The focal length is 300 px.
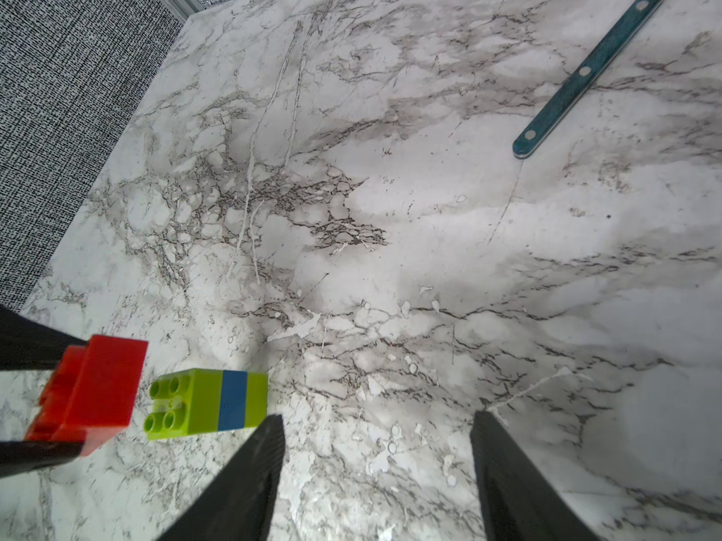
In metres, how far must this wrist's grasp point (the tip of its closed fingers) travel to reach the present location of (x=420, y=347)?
0.09

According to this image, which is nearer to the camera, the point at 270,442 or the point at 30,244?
the point at 270,442

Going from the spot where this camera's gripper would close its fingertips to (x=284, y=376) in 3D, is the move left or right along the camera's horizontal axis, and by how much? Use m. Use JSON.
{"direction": "left", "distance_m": 0.058}

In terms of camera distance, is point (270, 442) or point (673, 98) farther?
point (673, 98)

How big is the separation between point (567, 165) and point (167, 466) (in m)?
0.34

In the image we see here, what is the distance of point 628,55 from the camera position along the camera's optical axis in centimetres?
17.1

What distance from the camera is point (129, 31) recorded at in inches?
20.27

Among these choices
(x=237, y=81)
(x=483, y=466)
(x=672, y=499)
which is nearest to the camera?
(x=483, y=466)

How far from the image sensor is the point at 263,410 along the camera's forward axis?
0.698ft

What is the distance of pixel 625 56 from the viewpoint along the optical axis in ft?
0.56

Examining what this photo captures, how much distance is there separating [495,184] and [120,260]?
43.1cm

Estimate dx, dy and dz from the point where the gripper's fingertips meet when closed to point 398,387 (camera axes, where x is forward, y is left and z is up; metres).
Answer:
(0.081, -0.017, -0.015)

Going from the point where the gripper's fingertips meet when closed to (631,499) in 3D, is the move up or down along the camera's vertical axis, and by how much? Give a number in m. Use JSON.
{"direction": "down", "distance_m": 0.038}

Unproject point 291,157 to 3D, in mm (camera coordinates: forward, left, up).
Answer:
(293, 66, 102)

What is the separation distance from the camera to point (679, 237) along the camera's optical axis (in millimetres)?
135

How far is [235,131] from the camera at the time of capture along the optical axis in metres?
0.36

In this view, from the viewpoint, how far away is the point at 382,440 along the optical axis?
172 millimetres

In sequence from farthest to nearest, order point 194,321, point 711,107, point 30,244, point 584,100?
point 30,244, point 194,321, point 584,100, point 711,107

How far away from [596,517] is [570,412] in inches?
1.44

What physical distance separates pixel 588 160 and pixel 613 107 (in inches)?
1.38

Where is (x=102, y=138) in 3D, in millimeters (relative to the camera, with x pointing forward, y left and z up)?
(529, 438, 210)

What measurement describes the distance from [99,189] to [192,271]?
330mm

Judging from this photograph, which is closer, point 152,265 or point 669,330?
point 669,330

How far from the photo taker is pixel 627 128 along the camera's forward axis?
16.0 centimetres

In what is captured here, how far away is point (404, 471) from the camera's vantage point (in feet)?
0.53

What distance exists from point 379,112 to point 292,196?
10.2 cm

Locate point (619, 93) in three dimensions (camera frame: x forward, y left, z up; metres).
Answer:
(0.167, -0.152, 0.097)
